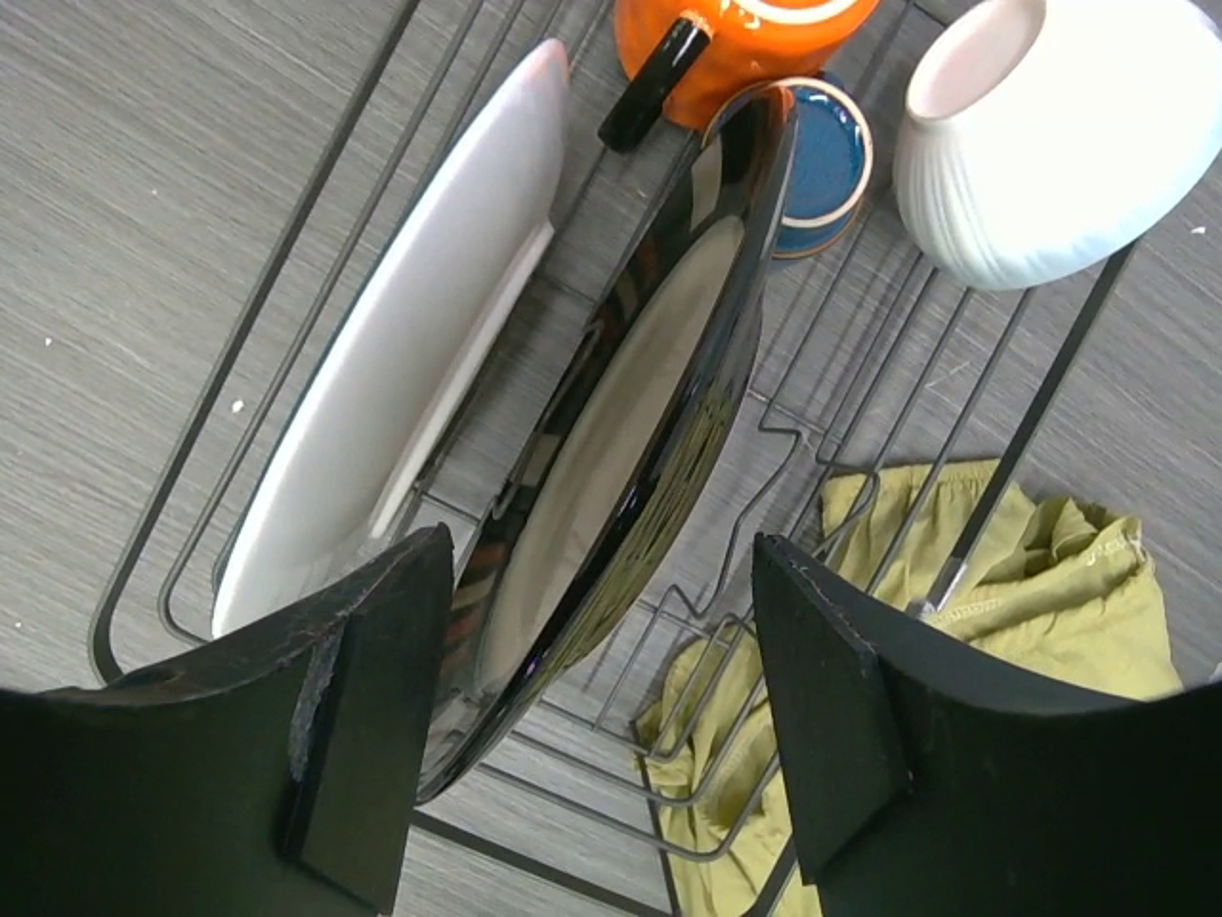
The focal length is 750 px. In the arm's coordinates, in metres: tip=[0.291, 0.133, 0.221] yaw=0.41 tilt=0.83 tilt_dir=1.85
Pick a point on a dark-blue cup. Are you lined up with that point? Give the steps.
Dark-blue cup: at (833, 165)
Going straight down, the gripper lands at: (600, 547)
Gap right in the image ≈ 0.092 m
Gap up in the image ≈ 0.113 m
Image right, in the arm's axes = (cos(yaw), sin(yaw)) = (cos(0.41), sin(0.41)) = (0.917, 0.399)
Image up, in the arm's axes = (-sin(yaw), cos(yaw)) = (-0.399, 0.917)
Move = gap right × image right + gap up × image up = 0.092 × (0.917, 0.399) + 0.113 × (-0.399, 0.917) = (0.039, 0.140) m
Goal = tip + move = (0.291, 0.133) + (0.039, 0.140) = (0.330, 0.273) m
Distance to move = √(0.039² + 0.140²) = 0.145 m
Lined up (within 0.02 m)? 0.145 ≥ 0.02, so no
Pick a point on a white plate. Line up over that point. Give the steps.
White plate: at (392, 440)
Going straight down, the gripper lands at: (600, 547)
Gap right in the image ≈ -0.045 m
Gap up in the image ≈ 0.020 m
Image right, in the arm's axes = (cos(yaw), sin(yaw)) = (cos(0.41), sin(0.41)) = (0.917, 0.399)
Image up, in the arm's axes = (-sin(yaw), cos(yaw)) = (-0.399, 0.917)
Move = gap right × image right + gap up × image up = -0.045 × (0.917, 0.399) + 0.020 × (-0.399, 0.917) = (-0.049, 0.000) m
Goal = tip + move = (0.291, 0.133) + (-0.049, 0.000) = (0.242, 0.133) m
Distance to move = √((-0.049)² + 0.000²) = 0.049 m
Lined up before moving (within 0.02 m)? 0.049 ≥ 0.02, so no
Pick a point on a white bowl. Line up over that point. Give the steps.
White bowl: at (1051, 134)
Going straight down, the gripper lands at: (600, 547)
Gap right in the image ≈ 0.165 m
Gap up in the image ≈ 0.124 m
Image right, in the arm's axes = (cos(yaw), sin(yaw)) = (cos(0.41), sin(0.41)) = (0.917, 0.399)
Image up, in the arm's axes = (-sin(yaw), cos(yaw)) = (-0.399, 0.917)
Move = gap right × image right + gap up × image up = 0.165 × (0.917, 0.399) + 0.124 × (-0.399, 0.917) = (0.102, 0.180) m
Goal = tip + move = (0.291, 0.133) + (0.102, 0.180) = (0.393, 0.313) m
Distance to move = √(0.102² + 0.180²) = 0.207 m
Lined up before moving (within 0.02 m)? 0.207 ≥ 0.02, so no
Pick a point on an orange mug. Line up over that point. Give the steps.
Orange mug: at (736, 41)
Going straight down, the gripper lands at: (600, 547)
Gap right in the image ≈ 0.058 m
Gap up in the image ≈ 0.154 m
Image right, in the arm's axes = (cos(yaw), sin(yaw)) = (cos(0.41), sin(0.41)) = (0.917, 0.399)
Image up, in the arm's axes = (-sin(yaw), cos(yaw)) = (-0.399, 0.917)
Move = gap right × image right + gap up × image up = 0.058 × (0.917, 0.399) + 0.154 × (-0.399, 0.917) = (-0.008, 0.164) m
Goal = tip + move = (0.291, 0.133) + (-0.008, 0.164) = (0.283, 0.297) m
Distance to move = √((-0.008)² + 0.164²) = 0.164 m
Lined up before moving (within 0.02 m)? 0.164 ≥ 0.02, so no
